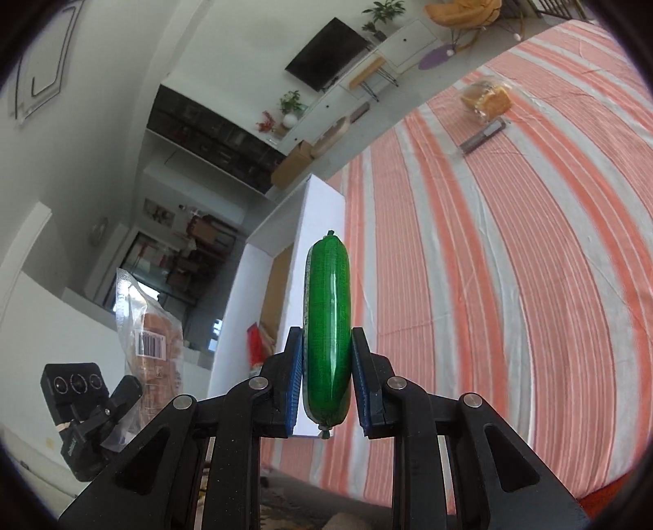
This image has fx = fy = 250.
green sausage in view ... Yep
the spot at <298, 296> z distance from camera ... 14.0 inches
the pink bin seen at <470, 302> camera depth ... Not visible
